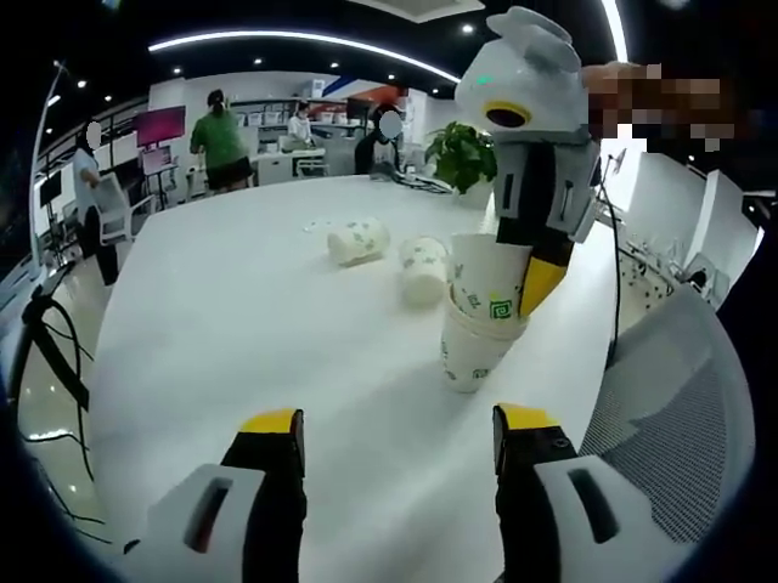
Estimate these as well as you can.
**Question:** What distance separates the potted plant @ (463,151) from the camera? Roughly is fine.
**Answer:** Approximately 74 cm.

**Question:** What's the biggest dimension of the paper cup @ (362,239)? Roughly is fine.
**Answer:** Approximately 10 cm.

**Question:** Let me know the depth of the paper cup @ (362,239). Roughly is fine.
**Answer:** Approximately 39 cm.

